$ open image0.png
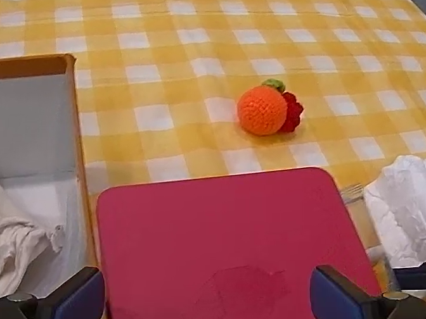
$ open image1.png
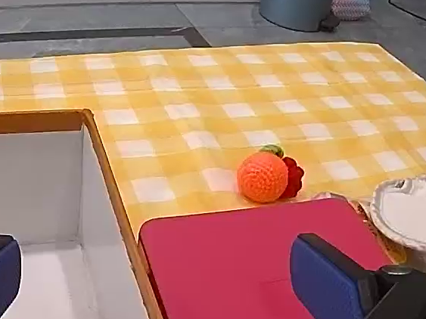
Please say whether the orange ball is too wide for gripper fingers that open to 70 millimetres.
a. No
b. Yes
a.
